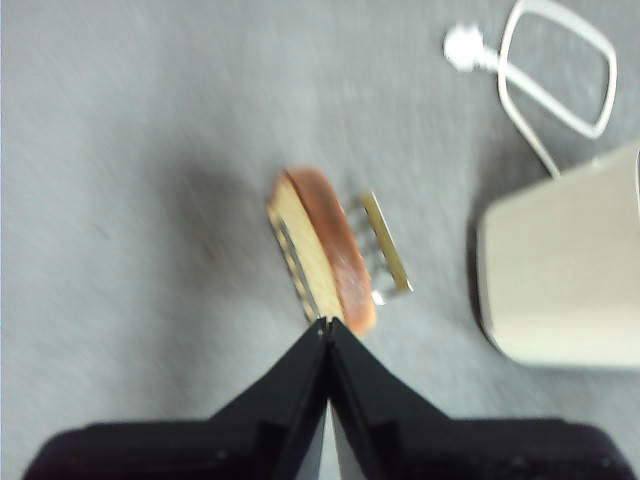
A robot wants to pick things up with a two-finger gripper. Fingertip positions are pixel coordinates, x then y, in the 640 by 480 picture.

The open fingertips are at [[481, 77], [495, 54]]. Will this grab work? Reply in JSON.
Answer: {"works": true}

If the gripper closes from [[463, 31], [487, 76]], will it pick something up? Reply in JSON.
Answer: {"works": true}

